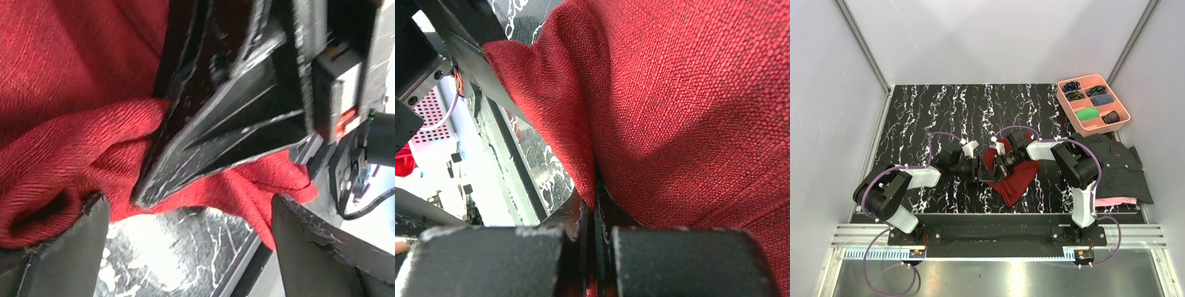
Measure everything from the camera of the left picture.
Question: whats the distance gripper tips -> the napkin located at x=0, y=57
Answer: approx 8.1 centimeters

